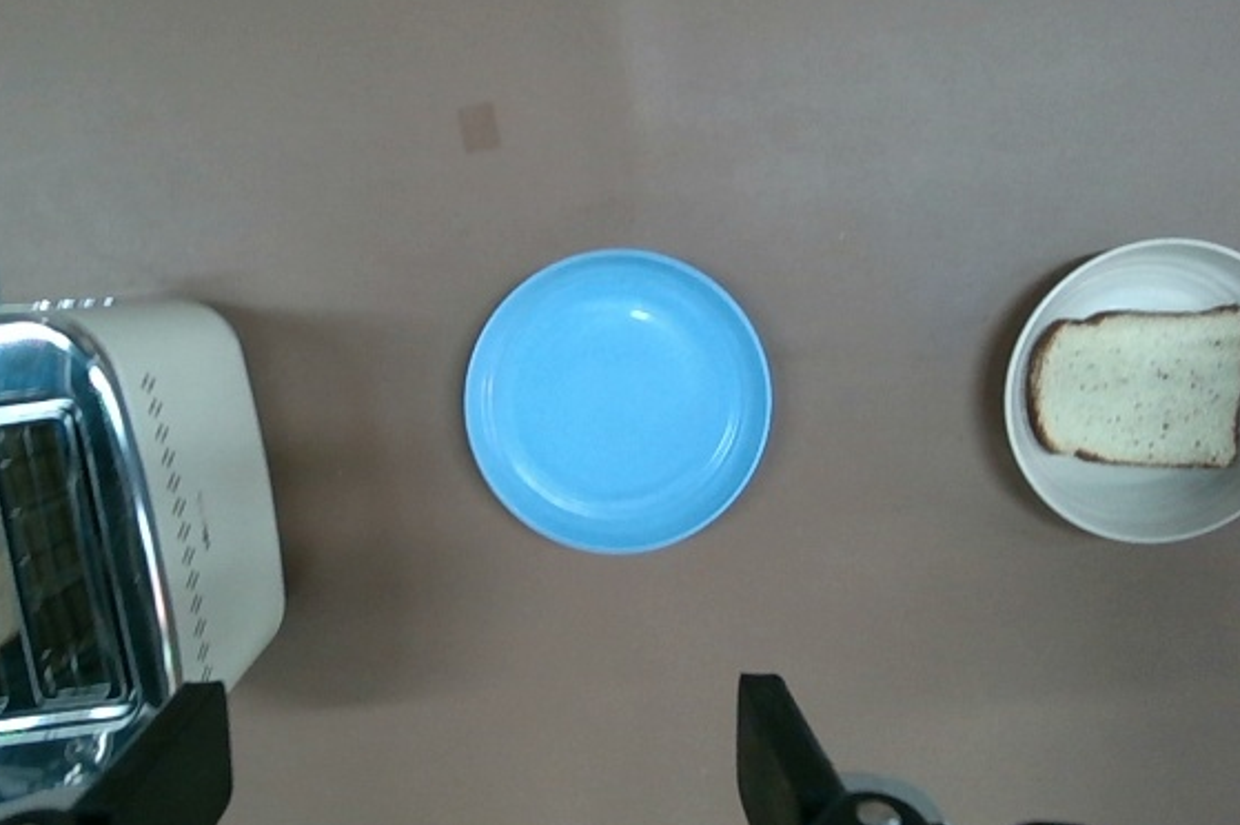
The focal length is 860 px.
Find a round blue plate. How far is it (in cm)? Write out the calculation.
Pixel: (617, 404)
Opposite edges: (466, 401), (770, 401)
Apparent size = 770 − 466 = 304 px
Real size ≈ 19.9 cm
Depth = focal length × real size / apparent size = 860 × 19.9 / 304 = 56.3 cm
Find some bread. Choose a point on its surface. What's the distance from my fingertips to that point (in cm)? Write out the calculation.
Where the fingertips would meet: at (489, 695), depth ≈ 16.4 cm
Bread: at (1130, 389), depth ≈ 55.9 cm
Forward = object depth − fingertip depth = 55.9 − 16.4 = 39.5 cm
Right of the fingertips ≈ 39.5 cm
Down from the fingertips ≈ -5.0 cm
Total distance = √(forward² + right² + down²) = √(39.5² + 39.5² + (-5.0)²) = 56.1 cm
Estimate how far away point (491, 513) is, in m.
0.595
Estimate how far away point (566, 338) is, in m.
0.570
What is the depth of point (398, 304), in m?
0.580
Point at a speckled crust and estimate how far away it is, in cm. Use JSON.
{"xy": [1052, 333], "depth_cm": 56.2}
